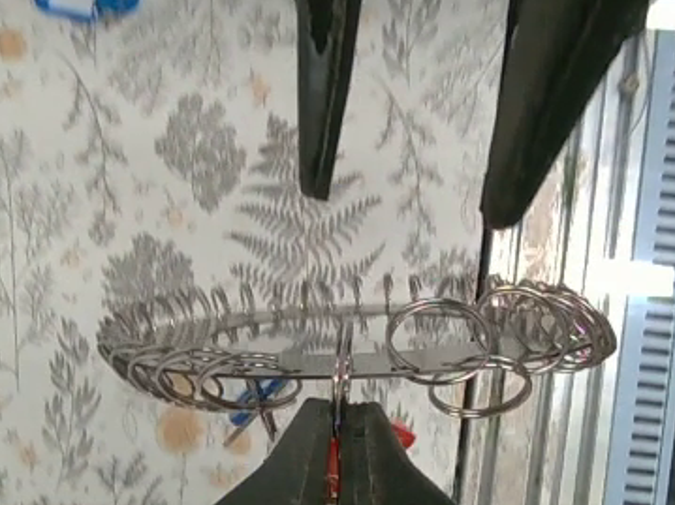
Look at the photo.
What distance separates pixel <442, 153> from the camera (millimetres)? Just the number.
471

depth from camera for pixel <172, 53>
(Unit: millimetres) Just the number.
485

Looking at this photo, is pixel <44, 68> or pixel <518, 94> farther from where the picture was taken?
pixel <44, 68>

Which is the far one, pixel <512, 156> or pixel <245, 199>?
pixel <245, 199>

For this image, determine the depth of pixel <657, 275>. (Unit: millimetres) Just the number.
457

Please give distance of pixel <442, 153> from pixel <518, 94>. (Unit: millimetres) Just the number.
369

